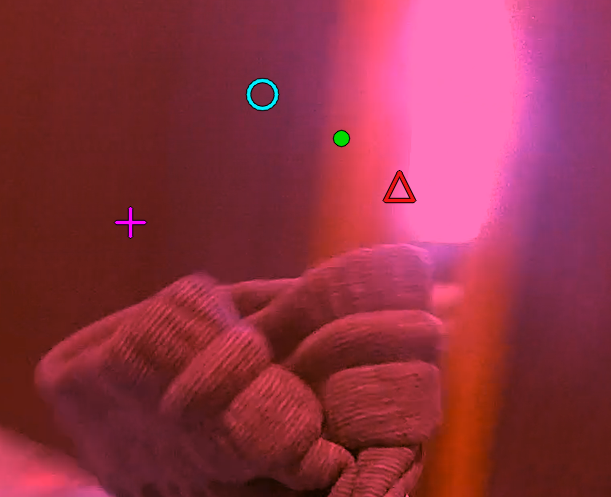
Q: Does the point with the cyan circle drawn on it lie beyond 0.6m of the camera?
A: Yes
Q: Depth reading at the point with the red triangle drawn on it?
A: 1.132m
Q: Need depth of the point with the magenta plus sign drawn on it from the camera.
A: 1.150m
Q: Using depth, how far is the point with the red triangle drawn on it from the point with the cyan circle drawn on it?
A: 0.312m
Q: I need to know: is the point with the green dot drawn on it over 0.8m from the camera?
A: Yes
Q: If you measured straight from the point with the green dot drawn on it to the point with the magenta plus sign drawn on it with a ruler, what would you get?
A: 0.433m
